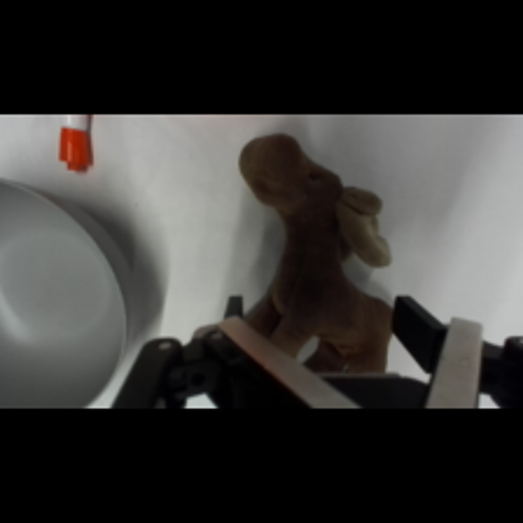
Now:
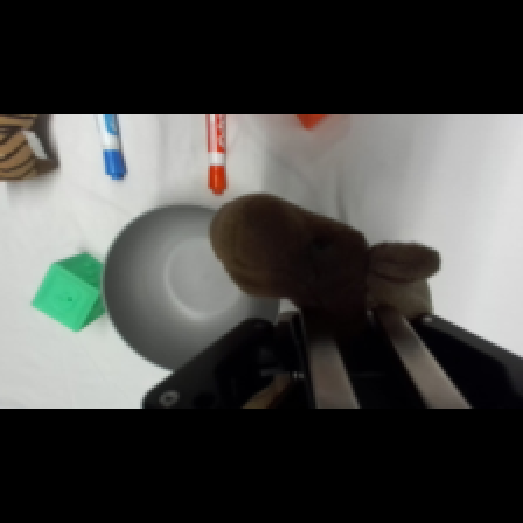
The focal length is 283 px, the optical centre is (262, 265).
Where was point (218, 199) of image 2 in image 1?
[80, 180]
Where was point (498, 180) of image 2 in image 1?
[457, 204]
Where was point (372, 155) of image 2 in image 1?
hidden
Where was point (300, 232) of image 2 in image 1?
moved
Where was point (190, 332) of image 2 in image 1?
[26, 361]
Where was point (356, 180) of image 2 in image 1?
hidden
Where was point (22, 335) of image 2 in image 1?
out of view
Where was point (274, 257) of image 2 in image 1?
moved
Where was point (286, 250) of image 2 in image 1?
moved
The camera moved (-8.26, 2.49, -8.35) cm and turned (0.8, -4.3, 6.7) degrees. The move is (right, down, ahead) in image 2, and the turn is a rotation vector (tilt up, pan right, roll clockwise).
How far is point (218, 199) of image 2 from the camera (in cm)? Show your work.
Match in image 1: (80, 180)
Lens distortion: small
Without the rotation = (80, 180) rotated by (-0.8, 4.3, -6.7) degrees = (101, 207)
Disparity in x = 101 - 218 = -117 px
Pixels from centre = 101 - 262 = -161 px
Depth = (focal length * move right - pixels from centre * move ahead) / disparity = (283 * (-8.26) - (-161) * (-8.35)) / (-117) = (-2337.58 - 1344.35) / (-117) = -3681.93 / (-117) = 31.5 cm
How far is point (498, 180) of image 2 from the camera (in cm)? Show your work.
Match in image 1: (457, 204)
Lens distortion: small
Without the rotation = (457, 204) rotated by (-0.8, 4.3, -6.7) degrees = (480, 180)
Disparity in x = 480 - 498 = -18 px
Pixels from centre = 480 - 262 = 218 px
Depth = (focal length * move right - pixels from centre * move ahead) / disparity = (283 * (-8.26) - 218 * (-8.35)) / (-18) = (-2337.58 - (-1820.3)) / (-18) = -517.28 / (-18) = 28.7 cm
